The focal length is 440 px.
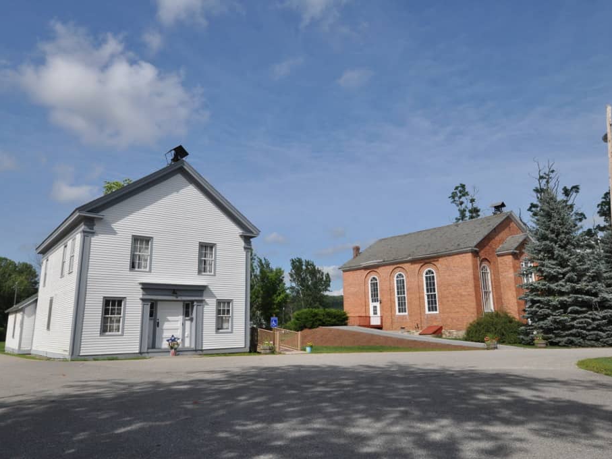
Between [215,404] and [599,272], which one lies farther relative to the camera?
[599,272]

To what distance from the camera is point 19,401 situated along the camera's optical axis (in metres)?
8.31

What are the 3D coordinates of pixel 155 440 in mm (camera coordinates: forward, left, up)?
(5594, 1884, -2643)

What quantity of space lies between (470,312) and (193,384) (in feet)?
82.8

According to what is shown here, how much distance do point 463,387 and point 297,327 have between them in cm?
2791

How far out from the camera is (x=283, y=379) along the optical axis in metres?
11.2

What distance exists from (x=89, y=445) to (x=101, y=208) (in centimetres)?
1681

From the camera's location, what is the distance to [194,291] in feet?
72.6

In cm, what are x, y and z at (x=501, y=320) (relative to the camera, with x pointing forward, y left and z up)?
(2809, -1239, -582)

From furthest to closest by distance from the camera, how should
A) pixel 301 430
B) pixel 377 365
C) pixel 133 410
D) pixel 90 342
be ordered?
pixel 90 342 > pixel 377 365 > pixel 133 410 > pixel 301 430

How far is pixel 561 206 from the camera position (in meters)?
27.5

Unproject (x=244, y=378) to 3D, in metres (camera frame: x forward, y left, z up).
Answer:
(11.53, 1.59, -3.85)

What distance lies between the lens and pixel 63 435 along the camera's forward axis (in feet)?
19.2

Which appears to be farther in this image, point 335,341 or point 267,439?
point 335,341

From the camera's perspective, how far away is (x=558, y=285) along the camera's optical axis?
25.9m

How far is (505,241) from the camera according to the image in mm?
34613

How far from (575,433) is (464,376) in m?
5.76

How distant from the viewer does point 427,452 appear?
5.08 meters

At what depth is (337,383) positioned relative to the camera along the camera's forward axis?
10467 millimetres

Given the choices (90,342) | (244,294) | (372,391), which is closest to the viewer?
(372,391)

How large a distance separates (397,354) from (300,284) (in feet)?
139

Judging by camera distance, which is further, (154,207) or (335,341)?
(335,341)

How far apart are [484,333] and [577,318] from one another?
5.26 meters
